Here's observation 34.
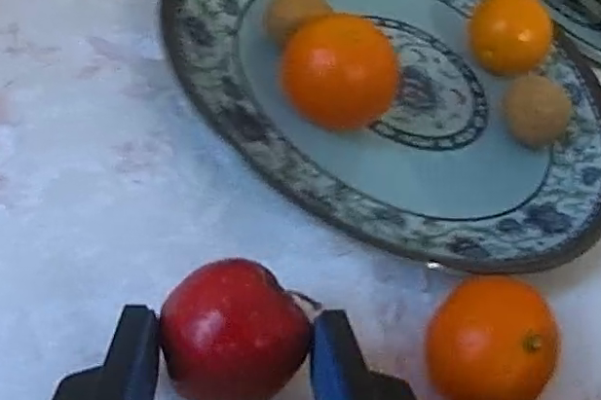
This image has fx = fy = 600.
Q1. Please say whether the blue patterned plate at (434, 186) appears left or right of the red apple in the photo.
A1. right

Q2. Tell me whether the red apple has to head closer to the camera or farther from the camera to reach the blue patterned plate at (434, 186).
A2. farther

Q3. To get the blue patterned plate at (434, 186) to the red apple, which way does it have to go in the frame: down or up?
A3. down

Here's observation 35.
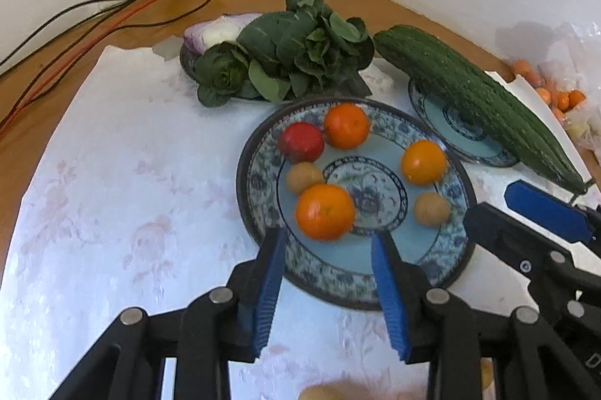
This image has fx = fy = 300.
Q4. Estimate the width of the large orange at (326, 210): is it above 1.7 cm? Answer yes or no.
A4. Yes.

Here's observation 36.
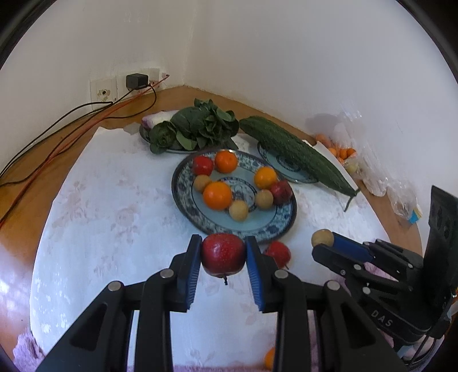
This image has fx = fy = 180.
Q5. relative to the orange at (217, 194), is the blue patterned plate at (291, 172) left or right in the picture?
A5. right

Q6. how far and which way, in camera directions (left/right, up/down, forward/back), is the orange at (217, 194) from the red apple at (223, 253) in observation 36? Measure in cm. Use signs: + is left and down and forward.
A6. (0.6, -3.6, 9.9)

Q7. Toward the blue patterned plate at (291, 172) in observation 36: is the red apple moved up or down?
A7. up

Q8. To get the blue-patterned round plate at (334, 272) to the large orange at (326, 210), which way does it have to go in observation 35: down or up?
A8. up

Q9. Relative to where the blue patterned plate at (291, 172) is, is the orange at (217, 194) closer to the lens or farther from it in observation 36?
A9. closer

